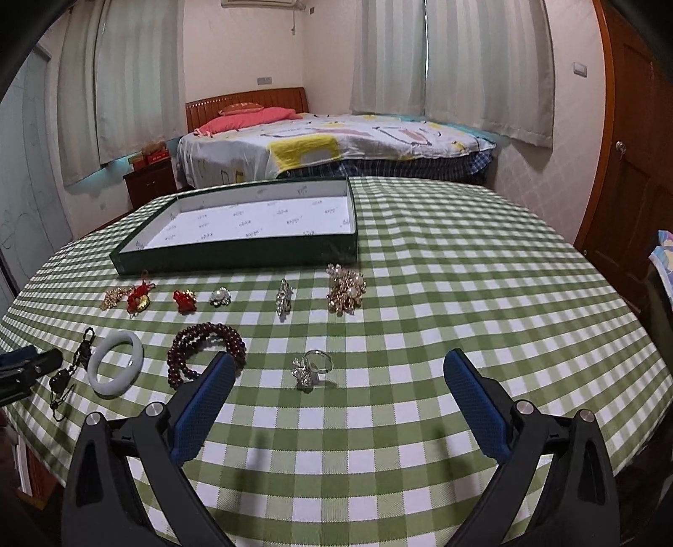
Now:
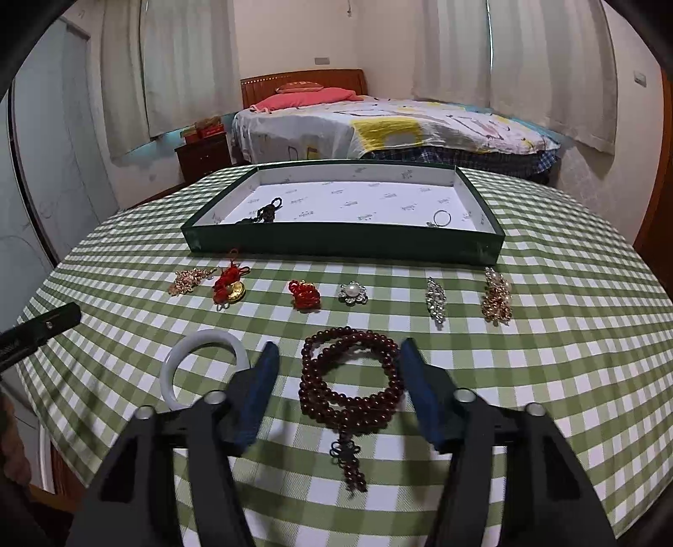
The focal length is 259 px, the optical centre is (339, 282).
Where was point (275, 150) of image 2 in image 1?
[211, 174]
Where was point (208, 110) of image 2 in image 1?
[155, 135]
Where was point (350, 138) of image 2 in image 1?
[266, 160]
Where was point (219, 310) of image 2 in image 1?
[131, 318]
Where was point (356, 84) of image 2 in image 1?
[297, 102]
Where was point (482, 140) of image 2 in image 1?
[406, 147]
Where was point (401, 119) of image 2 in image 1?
[318, 136]
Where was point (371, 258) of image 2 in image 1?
[247, 267]
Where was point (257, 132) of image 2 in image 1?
[197, 157]
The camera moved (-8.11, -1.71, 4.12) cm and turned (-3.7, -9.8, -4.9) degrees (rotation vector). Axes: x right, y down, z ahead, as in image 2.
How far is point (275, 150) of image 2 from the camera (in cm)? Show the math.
In image 1: (211, 174)
Lens distortion: too large to triangulate
Depth ~ 105.4 cm
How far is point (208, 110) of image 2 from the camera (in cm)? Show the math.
In image 1: (155, 135)
Lens distortion: too large to triangulate
Depth ~ 172.0 cm
